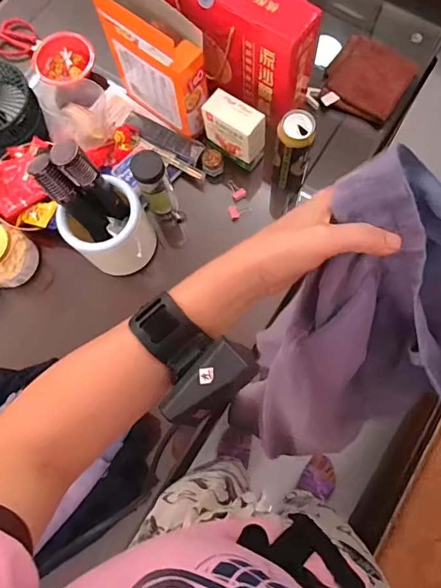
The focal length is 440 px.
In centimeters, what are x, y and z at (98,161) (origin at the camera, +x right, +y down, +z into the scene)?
(-23.0, -25.3, 83.9)

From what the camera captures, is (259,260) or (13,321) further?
(13,321)

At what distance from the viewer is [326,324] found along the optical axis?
1.141 feet

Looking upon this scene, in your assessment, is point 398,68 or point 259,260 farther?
point 398,68

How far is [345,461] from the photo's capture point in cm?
130.8

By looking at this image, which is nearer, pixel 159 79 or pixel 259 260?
pixel 259 260

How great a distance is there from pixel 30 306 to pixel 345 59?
817mm

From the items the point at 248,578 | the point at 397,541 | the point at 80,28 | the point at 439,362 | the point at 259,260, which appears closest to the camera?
the point at 248,578

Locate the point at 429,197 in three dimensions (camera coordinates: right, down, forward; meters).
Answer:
(0.143, -0.066, 0.289)

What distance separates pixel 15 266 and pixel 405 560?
0.881 meters

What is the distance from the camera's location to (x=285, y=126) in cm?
68.5

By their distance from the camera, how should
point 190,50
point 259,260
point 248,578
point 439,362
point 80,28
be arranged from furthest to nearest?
point 80,28 → point 190,50 → point 439,362 → point 259,260 → point 248,578

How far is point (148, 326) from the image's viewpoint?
0.986 feet

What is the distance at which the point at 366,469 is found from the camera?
1.265 metres

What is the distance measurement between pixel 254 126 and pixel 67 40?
18.35 inches

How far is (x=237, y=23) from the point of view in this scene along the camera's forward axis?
2.272 ft

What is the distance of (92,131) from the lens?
840mm

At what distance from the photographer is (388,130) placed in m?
0.877

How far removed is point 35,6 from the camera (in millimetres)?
1042

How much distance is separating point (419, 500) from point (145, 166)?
30.83 inches

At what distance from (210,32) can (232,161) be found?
8.65 inches

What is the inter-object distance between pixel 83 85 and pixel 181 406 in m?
0.783

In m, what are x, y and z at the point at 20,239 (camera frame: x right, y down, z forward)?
(-0.349, -0.096, 0.784)
